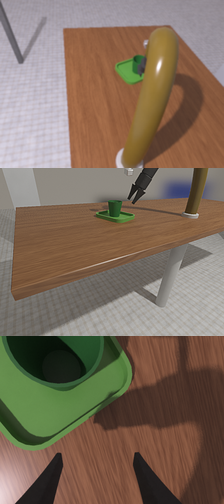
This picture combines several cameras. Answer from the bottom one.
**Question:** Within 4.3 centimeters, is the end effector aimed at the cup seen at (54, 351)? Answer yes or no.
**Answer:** No.

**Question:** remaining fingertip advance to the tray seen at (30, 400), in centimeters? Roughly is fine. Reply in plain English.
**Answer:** The approach depth from the fingertips to the tray seen at (30, 400) is about 8 centimeters.

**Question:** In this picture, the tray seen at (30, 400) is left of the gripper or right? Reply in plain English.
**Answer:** In this image, the tray seen at (30, 400) sits on the gripper's left.

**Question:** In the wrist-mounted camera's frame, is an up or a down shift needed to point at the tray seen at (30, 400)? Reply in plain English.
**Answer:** For the jaws to point directly at the tray seen at (30, 400), the camera frame direction is up.

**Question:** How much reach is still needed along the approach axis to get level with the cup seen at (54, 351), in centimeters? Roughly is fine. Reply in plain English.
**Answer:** Along the gripper's pointing direction, the cup seen at (54, 351) lies ahead of the fingertips by 10 centimeters.

